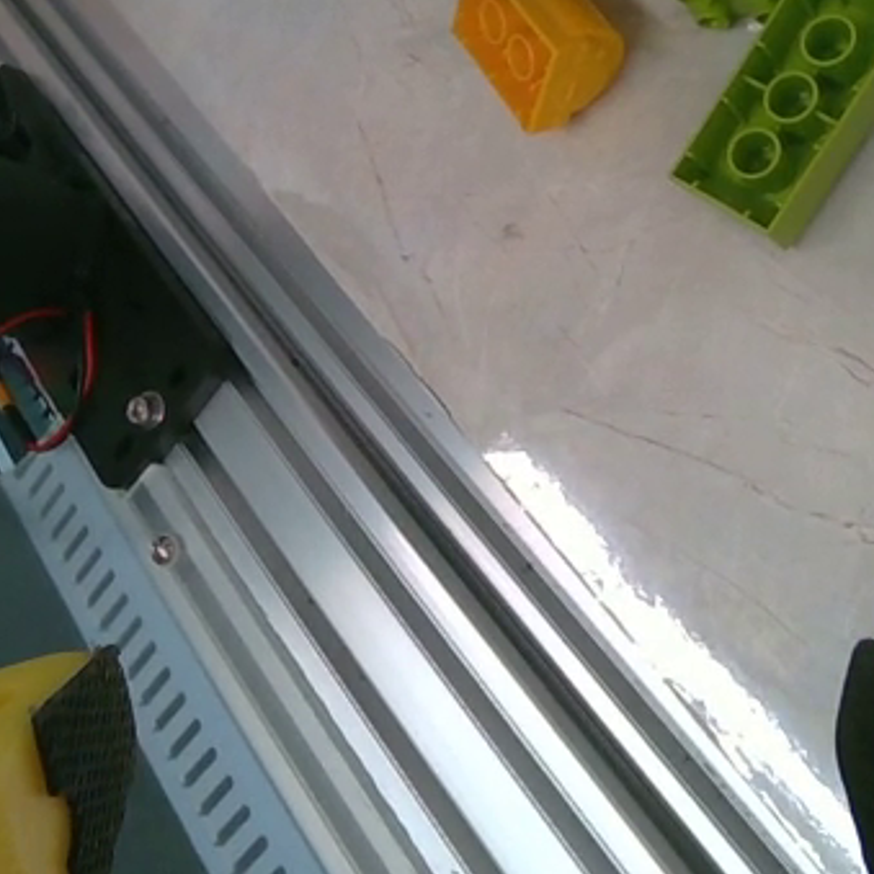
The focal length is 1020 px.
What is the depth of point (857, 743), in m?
0.09
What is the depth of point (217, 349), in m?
0.35
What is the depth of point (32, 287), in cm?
35.9
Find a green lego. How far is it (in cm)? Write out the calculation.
Pixel: (831, 60)
Edges: (746, 59), (866, 134)
Size in pixels = sqrt((866 - 746)^2 + (134 - 59)^2) = 142 px
Real size: about 3.5 cm
Depth = focal length * real size / size in pixels = 1020 * 3.5 / 142 = 25.1 cm
